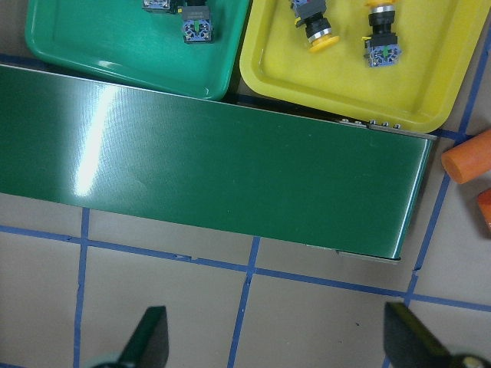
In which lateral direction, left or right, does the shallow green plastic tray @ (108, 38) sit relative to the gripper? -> left
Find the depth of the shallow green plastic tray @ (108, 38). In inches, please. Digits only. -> 17.6
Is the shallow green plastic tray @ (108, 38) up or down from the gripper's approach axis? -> up
